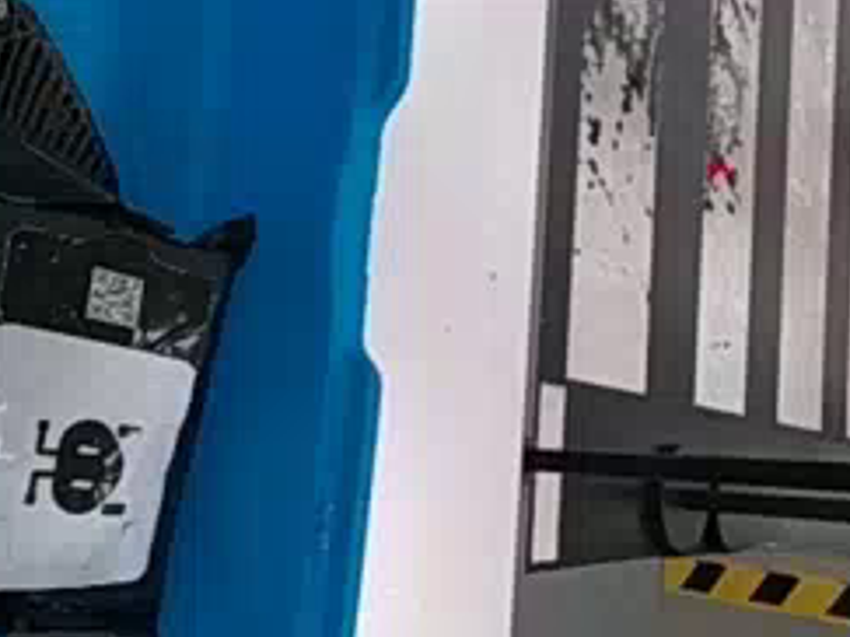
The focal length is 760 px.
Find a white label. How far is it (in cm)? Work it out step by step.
Pixel: (82, 404)
Opposite edges: (48, 588), (96, 344)
Apparent span = √((96 − 48)² + (588 − 344)²) = 249 px
Physical span ≈ 6.5 cm
Depth = focal length × physical span / apparent span = 760 × 6.5 / 249 = 19.8 cm
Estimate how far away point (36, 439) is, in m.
0.19
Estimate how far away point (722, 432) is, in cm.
250.3
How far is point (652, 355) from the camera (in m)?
2.14
